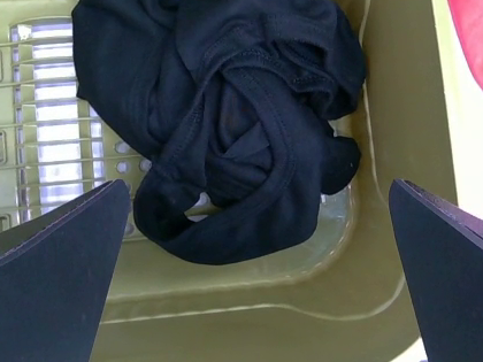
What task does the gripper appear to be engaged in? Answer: Possibly picking up or placing clothing
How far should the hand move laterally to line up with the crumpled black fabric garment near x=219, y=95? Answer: left by 26 millimetres
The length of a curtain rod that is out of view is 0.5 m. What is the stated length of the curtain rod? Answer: 0.5 m
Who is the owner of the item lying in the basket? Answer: The photo does not show who owns it.
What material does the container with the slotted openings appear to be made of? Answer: It appears to be made of plastic.
